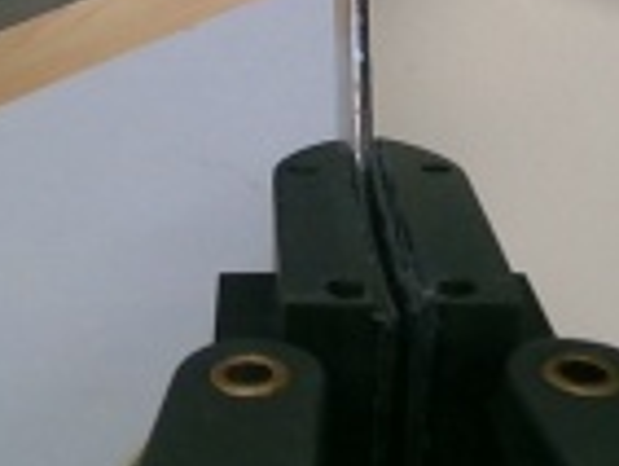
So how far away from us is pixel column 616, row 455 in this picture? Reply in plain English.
From where the picture was taken, pixel column 616, row 455 is about 6 cm away.
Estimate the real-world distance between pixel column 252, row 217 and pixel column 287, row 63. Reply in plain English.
The Euclidean distance from pixel column 252, row 217 to pixel column 287, row 63 measures 11 cm.
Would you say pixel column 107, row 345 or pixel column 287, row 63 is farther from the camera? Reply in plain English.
Of the two, pixel column 107, row 345 and pixel column 287, row 63, the farther is pixel column 287, row 63.
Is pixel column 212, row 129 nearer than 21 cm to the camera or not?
no
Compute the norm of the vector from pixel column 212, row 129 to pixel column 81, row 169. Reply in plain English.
The Euclidean distance from pixel column 212, row 129 to pixel column 81, row 169 measures 6 cm.
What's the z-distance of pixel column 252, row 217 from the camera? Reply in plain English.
Looking through the camera, pixel column 252, row 217 is about 39 cm away.
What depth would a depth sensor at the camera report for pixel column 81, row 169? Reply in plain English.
From the look of it, pixel column 81, row 169 is 41 cm from the camera.
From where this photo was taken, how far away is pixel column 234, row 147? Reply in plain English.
Pixel column 234, row 147 is at a depth of 42 cm.
